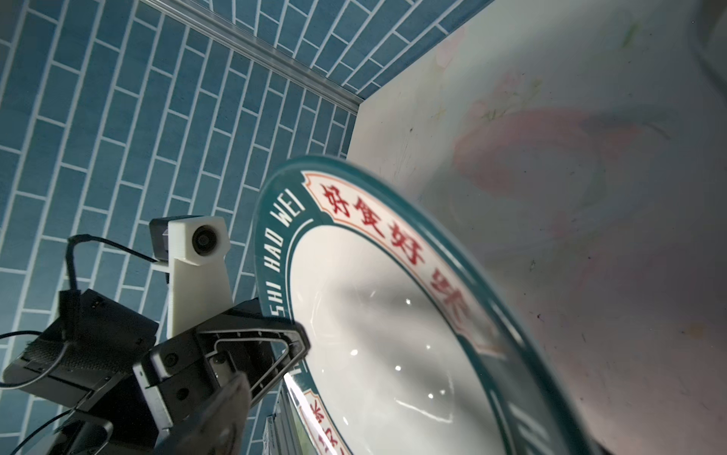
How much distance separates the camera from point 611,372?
5.95 inches

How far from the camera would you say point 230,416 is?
0.084 m

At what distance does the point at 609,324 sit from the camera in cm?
15.7

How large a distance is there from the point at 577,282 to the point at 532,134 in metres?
0.126

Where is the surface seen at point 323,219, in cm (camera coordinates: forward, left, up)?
(9.5, 1.7, 0.6)

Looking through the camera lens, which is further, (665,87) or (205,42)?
(205,42)

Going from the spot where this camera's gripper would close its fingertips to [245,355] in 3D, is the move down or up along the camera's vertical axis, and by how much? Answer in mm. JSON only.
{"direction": "down", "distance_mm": 20}

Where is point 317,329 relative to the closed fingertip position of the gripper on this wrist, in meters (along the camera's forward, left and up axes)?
(0.049, 0.028, 0.003)

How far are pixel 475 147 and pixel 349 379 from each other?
25.3cm

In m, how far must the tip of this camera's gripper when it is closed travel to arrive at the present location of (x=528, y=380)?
0.061

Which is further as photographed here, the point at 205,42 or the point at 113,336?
the point at 205,42

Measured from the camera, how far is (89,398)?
0.178m

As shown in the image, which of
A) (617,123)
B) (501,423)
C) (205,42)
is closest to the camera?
(501,423)

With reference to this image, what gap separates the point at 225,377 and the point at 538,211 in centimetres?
25.3

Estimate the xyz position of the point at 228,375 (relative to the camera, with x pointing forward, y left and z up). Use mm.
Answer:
(159, 88, -80)

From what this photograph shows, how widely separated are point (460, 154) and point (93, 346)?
14.17 inches

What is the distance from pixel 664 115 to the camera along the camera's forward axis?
15.6cm

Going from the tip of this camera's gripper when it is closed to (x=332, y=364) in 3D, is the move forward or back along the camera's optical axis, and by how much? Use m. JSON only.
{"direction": "forward", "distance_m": 0.049}

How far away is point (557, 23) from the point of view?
0.755 feet

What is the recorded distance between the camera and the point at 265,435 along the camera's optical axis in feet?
2.157

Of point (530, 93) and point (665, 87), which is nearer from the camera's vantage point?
point (665, 87)

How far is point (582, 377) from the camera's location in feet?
0.532

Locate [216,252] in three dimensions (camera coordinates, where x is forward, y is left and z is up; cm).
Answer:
(17.8, 10.7, -0.9)

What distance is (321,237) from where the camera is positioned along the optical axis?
0.345 feet

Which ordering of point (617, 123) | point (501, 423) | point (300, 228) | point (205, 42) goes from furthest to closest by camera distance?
point (205, 42), point (617, 123), point (300, 228), point (501, 423)

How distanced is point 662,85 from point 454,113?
0.619 ft

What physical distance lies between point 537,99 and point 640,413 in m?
0.225
